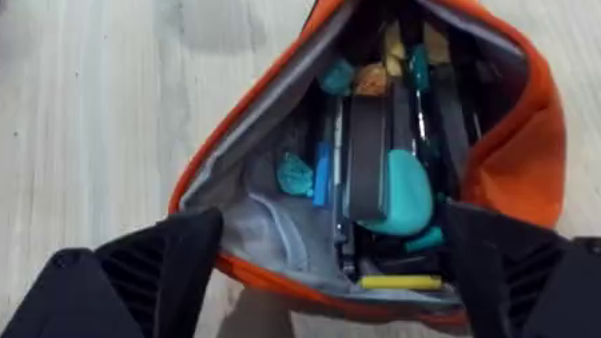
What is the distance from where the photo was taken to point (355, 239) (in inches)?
7.89

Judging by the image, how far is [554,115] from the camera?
0.641 ft

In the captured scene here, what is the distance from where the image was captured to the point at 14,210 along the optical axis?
32.4 centimetres

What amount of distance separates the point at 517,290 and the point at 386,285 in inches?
2.69

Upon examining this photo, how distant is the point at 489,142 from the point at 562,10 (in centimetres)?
12.1

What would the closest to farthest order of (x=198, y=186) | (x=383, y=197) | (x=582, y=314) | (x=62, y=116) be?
(x=582, y=314)
(x=383, y=197)
(x=198, y=186)
(x=62, y=116)

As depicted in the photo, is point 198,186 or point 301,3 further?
point 301,3

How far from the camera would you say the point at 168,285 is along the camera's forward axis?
0.139 m

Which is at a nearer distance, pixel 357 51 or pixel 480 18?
pixel 480 18

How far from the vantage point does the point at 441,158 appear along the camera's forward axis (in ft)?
0.707

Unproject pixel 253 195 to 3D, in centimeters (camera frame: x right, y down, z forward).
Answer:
(-2.2, 1.3, 23.2)

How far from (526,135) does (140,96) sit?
0.238 m

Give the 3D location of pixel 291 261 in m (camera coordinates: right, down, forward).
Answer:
(-0.004, 0.039, 0.207)

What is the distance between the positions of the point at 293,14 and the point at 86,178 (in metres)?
0.168

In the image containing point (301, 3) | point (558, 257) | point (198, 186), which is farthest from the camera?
point (301, 3)

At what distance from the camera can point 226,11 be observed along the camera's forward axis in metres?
0.332

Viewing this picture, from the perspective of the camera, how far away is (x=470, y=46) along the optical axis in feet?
0.733

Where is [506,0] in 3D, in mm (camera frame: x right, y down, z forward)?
(120, -98, 280)

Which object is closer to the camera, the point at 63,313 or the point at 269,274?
the point at 63,313

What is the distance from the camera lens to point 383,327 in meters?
0.239

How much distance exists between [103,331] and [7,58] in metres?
0.328

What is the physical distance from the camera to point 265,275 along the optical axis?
206 millimetres

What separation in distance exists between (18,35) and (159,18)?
11.6 centimetres
